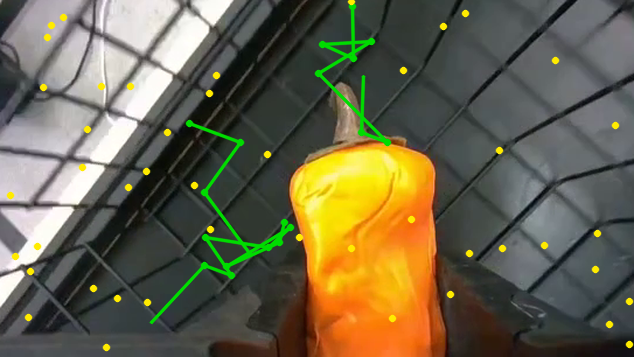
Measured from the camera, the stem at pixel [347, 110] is 0.093m away.
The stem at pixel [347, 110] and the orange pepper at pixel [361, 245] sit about 0.034m from each other.
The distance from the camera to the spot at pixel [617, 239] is 0.168m.
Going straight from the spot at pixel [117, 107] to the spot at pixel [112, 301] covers 0.111m.
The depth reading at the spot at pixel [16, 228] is 0.234m.
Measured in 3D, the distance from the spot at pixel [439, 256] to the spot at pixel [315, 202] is 0.034m.
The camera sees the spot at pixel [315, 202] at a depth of 0.081m.
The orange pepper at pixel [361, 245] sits 0.079m from the camera.
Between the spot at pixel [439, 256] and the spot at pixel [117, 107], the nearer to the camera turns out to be the spot at pixel [439, 256].
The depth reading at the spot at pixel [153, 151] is 0.194m.
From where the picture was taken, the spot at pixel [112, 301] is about 0.222m away.
